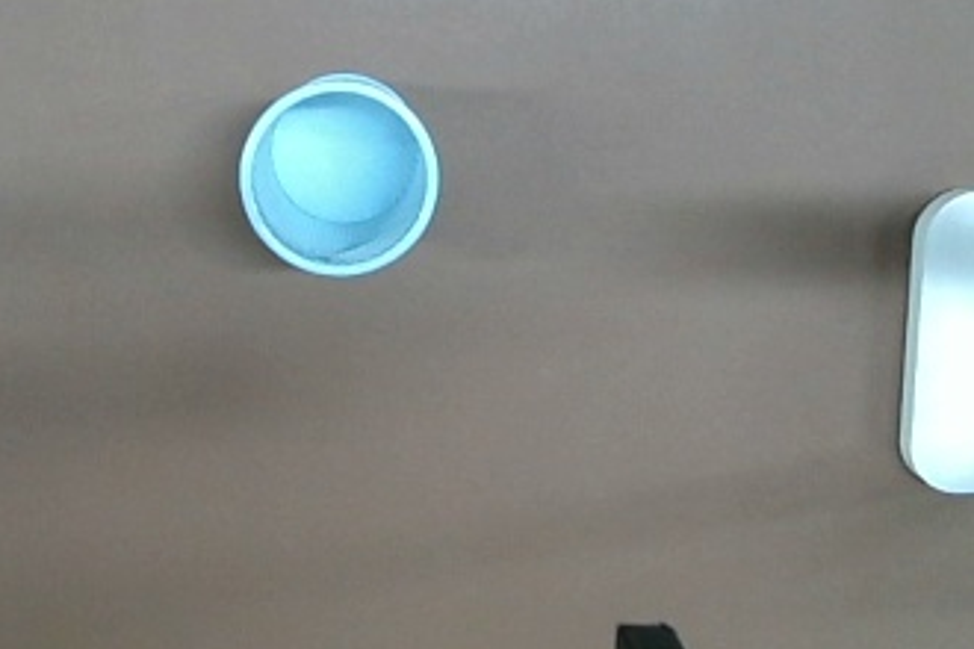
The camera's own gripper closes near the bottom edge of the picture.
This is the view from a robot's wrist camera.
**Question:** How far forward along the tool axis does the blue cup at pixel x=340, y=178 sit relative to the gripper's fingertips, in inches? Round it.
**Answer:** 18

